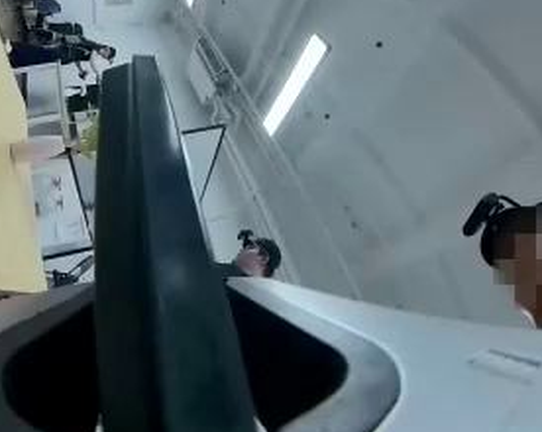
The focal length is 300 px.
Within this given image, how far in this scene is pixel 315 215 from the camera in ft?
11.840

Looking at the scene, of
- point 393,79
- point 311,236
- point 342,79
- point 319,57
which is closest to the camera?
point 319,57

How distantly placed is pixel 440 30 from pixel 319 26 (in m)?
1.502

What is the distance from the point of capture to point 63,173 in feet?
10.126

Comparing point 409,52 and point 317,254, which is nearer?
point 409,52

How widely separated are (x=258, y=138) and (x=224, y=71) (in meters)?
1.189

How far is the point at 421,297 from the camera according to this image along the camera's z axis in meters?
3.588

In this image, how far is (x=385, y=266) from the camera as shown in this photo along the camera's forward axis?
3.879 metres

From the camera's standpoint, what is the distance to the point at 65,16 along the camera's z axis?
3.766 m

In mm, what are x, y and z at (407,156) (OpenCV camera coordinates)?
(1488, -583, 3228)

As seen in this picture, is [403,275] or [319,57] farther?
[403,275]

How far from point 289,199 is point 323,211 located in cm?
64.3

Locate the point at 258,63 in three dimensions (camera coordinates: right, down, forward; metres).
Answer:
(-0.095, -2.204, 4.027)

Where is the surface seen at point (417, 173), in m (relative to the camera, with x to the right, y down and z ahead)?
(1.568, -0.389, 3.208)

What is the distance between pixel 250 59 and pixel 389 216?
2849 millimetres

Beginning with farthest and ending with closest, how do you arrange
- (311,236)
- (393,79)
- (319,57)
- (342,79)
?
1. (311,236)
2. (342,79)
3. (393,79)
4. (319,57)

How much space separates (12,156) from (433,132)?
3.355 m

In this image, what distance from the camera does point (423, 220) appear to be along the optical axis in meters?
3.332

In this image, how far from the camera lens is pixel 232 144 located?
13.859 feet

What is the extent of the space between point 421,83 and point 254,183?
7.411 feet

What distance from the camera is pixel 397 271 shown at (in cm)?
375.6

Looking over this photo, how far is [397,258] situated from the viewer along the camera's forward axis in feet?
12.180
